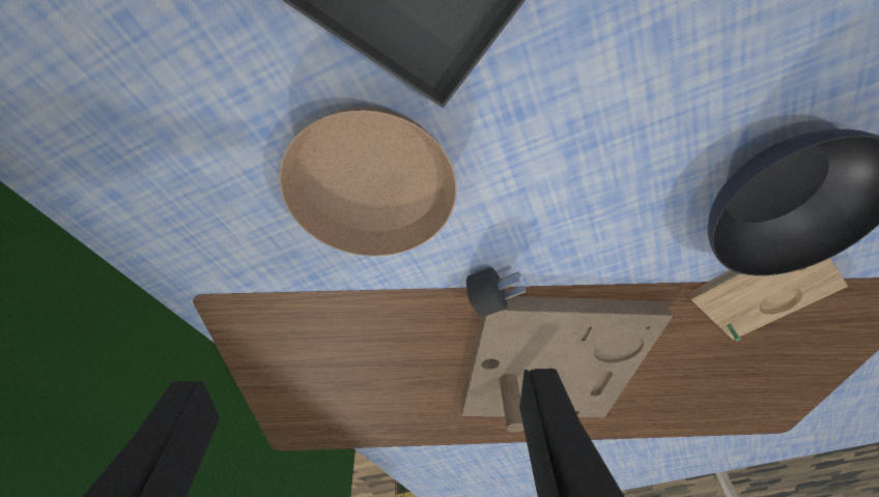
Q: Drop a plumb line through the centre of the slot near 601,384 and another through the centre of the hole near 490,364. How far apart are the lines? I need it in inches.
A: 5 in
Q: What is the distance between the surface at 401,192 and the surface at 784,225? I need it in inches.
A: 12 in
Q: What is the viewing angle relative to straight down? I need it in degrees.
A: 42 degrees
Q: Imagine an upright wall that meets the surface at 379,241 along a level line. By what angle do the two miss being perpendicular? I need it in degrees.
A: 69 degrees
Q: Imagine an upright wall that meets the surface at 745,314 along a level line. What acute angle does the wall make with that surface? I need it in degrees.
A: 90 degrees
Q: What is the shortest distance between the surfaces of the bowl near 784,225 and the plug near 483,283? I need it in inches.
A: 5 in
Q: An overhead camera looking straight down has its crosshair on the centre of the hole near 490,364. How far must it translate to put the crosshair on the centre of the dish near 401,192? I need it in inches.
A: 9 in
